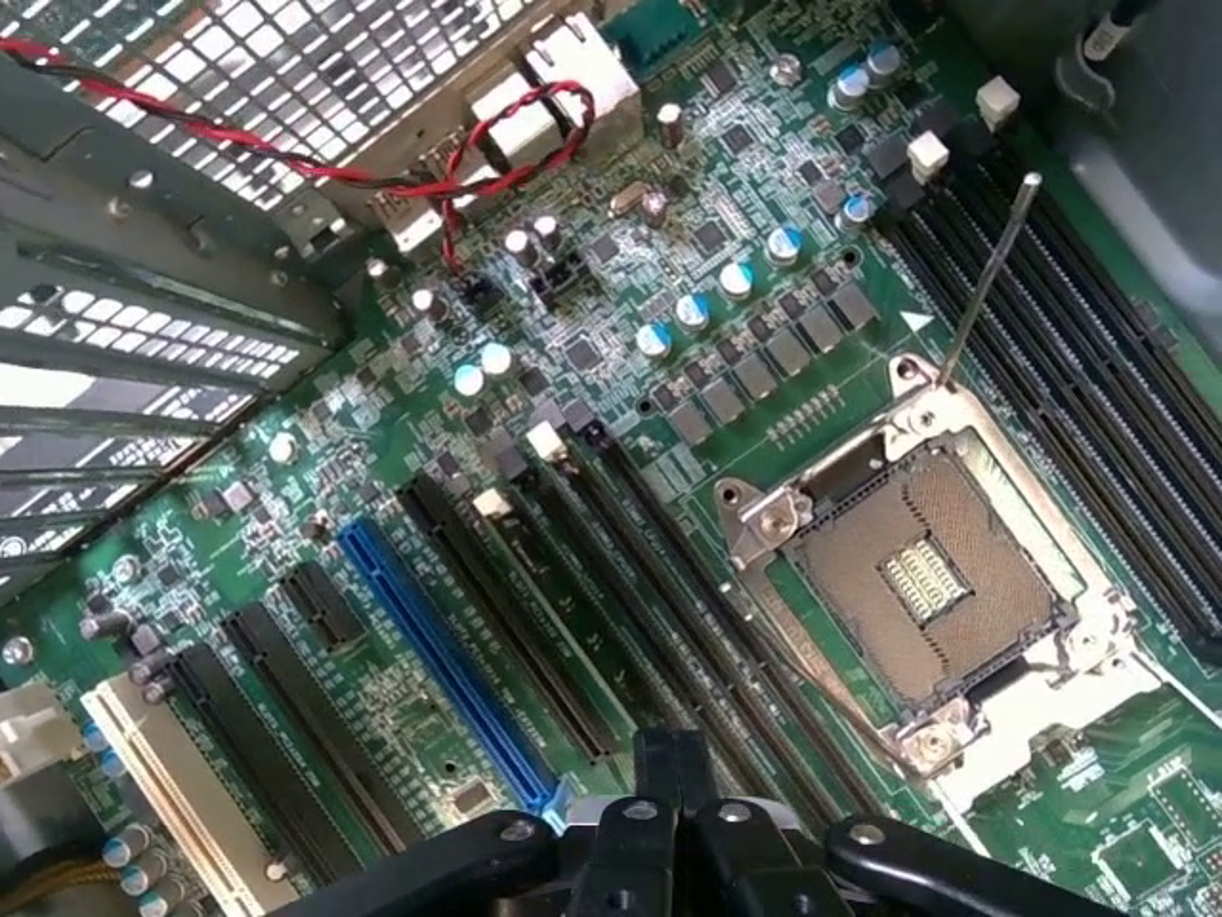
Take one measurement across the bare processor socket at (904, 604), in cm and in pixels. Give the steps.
Real size ≈ 7.9 cm
Edge pixels: (806, 673), (1056, 501)
Size in the image = √((1056 - 806)² + (673 - 501)²) = 303 px
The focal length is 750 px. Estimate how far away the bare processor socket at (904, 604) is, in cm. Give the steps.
Depth = focal length · real size / size in the image = 750 · 7.9 / 303 = 19.6 cm
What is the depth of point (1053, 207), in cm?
19.0
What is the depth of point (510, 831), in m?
0.092
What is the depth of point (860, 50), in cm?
19.7
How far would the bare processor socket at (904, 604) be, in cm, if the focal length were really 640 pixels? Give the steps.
Depth = focal length · real size / size in the image = 640 · 7.9 / 303 = 16.7 cm
